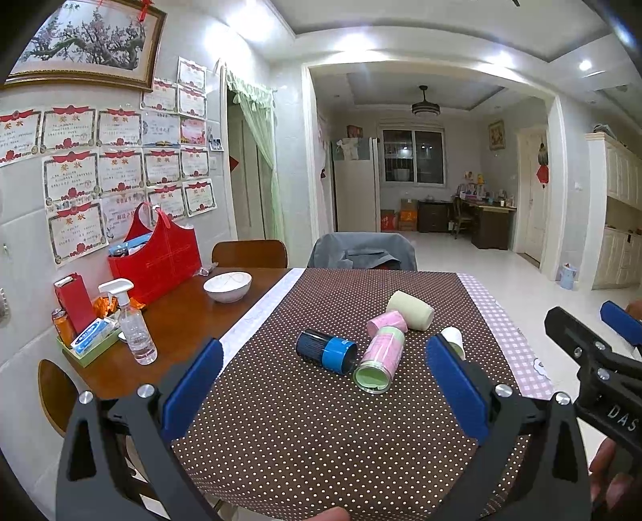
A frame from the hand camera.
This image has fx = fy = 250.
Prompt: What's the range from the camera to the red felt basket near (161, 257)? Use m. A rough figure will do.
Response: 0.79 metres

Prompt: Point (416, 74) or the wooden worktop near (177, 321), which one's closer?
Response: the wooden worktop near (177, 321)

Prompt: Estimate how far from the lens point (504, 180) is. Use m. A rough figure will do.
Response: 3.22 metres

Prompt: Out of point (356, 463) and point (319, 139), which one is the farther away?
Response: point (319, 139)

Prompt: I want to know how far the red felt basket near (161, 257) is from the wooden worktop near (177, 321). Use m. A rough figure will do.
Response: 0.31 metres

